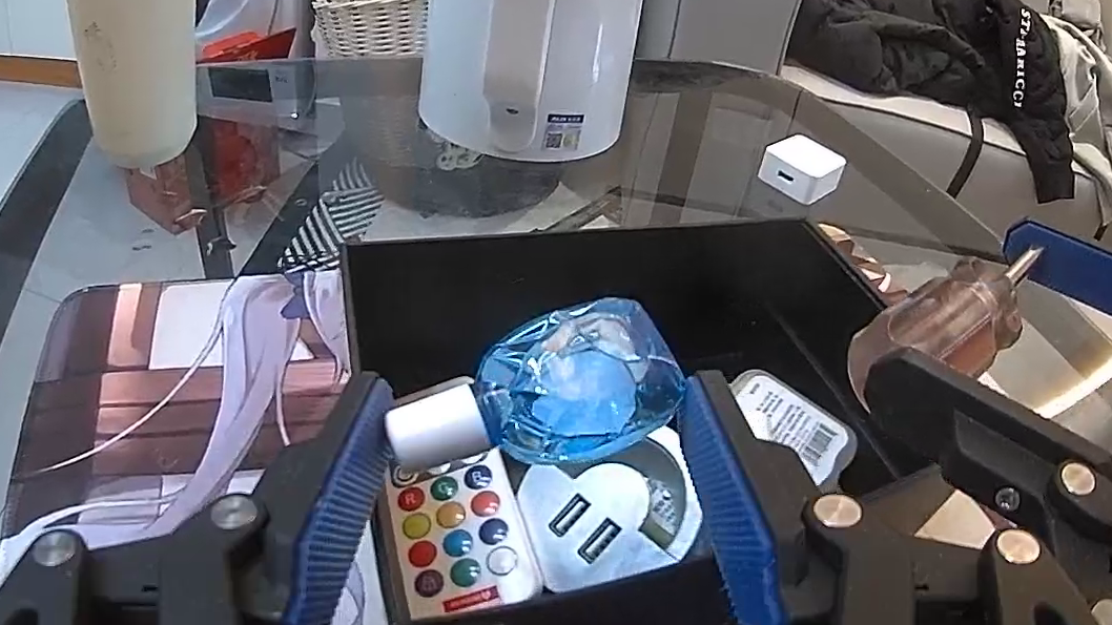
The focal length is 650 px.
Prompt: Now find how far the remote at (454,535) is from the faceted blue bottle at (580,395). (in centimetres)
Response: Straight line: 8.6 centimetres.

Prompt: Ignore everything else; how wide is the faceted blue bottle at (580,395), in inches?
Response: Something like 1.5 inches.

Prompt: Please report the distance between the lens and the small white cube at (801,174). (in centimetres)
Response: Maybe 40.9 centimetres.

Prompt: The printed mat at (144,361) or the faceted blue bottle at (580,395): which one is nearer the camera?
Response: The faceted blue bottle.

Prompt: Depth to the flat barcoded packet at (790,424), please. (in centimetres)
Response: The depth is 20.2 centimetres.

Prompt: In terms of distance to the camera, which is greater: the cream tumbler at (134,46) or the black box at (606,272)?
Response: The cream tumbler, by depth.

